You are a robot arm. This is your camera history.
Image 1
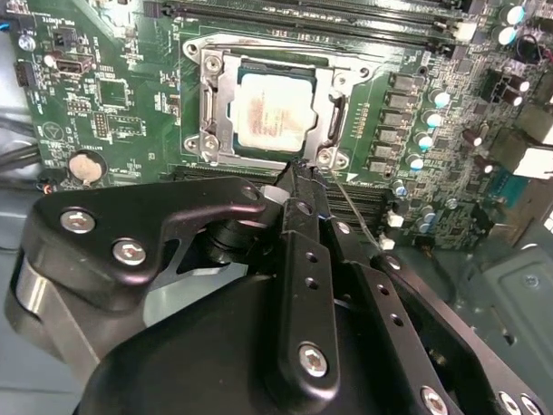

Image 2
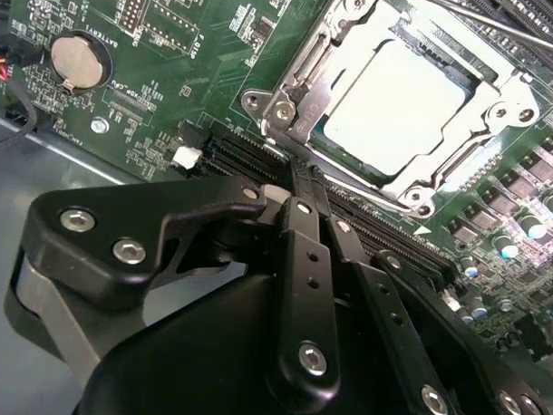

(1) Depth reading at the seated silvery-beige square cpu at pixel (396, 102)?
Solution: Its depth is about 134 millimeters.
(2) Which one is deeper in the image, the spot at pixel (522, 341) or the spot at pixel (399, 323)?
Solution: The spot at pixel (522, 341) is further.
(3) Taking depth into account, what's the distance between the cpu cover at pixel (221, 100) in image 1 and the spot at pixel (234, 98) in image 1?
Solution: ~8 millimeters
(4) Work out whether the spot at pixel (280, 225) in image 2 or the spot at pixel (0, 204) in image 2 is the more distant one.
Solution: The spot at pixel (0, 204) in image 2, it's more distant.
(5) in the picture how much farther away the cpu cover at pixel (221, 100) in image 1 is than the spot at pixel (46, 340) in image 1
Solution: Approximately 125 millimeters.
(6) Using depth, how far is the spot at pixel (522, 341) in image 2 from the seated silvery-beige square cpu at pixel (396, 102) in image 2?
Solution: roughly 161 millimeters
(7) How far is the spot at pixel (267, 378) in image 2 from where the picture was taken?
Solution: About 62 millimeters.
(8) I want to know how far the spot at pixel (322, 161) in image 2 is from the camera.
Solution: It's about 156 millimeters away.
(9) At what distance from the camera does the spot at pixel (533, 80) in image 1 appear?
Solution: I'd estimate 197 millimeters.
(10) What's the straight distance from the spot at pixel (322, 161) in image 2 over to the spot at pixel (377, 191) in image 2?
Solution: About 30 millimeters apart.
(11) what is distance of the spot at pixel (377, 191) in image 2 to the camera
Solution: Looks like 163 millimeters.
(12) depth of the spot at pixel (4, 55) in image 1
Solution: The camera is 204 millimeters from the spot at pixel (4, 55) in image 1.
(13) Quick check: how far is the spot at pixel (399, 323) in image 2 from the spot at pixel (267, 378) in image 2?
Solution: Straight line: 38 millimeters.
